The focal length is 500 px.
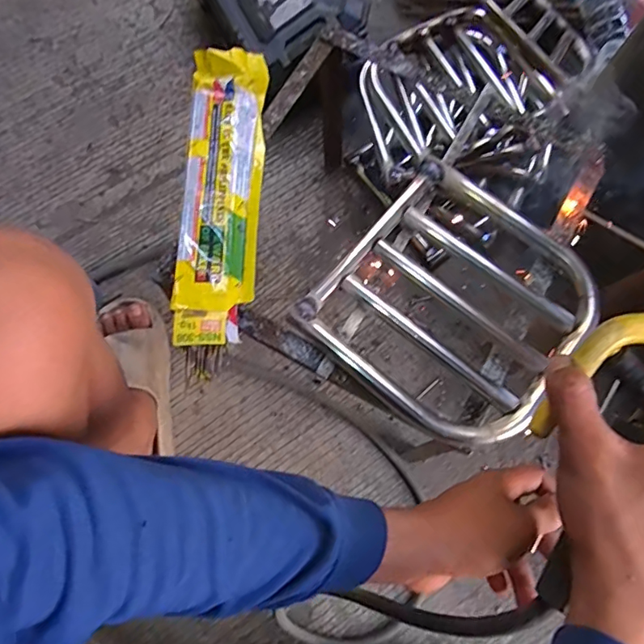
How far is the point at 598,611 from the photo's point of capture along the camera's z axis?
0.811 feet

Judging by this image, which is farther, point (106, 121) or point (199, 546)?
point (106, 121)

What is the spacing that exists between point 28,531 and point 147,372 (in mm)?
501

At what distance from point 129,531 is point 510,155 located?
75.4 centimetres

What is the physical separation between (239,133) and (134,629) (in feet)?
2.19

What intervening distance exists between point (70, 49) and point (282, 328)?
0.81m

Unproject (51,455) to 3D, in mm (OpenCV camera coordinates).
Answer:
(-140, 69, 260)

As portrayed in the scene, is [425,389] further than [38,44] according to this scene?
No

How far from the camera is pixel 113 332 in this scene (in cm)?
75.5

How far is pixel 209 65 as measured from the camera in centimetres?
57.1

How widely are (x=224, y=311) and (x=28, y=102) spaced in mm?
739

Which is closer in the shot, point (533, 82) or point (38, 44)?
point (533, 82)

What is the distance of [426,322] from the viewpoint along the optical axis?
809mm

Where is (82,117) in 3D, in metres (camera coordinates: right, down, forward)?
(-0.438, -0.373, 0.921)

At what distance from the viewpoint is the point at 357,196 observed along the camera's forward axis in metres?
0.86

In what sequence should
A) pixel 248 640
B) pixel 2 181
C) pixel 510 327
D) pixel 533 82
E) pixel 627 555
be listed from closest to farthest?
pixel 627 555
pixel 510 327
pixel 248 640
pixel 533 82
pixel 2 181

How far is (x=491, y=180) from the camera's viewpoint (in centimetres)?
79.8

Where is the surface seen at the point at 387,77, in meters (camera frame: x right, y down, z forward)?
(0.099, -0.368, 0.758)

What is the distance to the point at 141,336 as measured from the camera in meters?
0.74

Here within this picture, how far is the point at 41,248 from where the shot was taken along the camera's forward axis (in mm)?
302

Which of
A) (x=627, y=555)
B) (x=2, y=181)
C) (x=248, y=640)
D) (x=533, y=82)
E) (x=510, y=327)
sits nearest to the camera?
(x=627, y=555)

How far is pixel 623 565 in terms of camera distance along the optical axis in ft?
0.83
